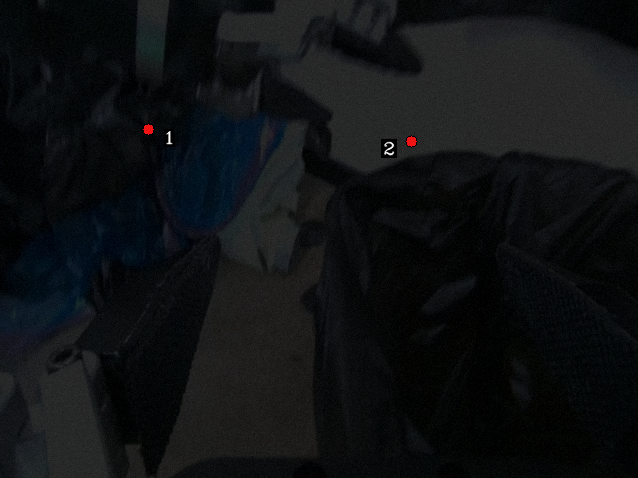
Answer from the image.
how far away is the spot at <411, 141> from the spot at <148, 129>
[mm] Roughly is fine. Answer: 439 mm
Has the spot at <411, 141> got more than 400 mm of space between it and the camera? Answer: yes
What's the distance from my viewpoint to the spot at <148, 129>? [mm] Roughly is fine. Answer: 512 mm
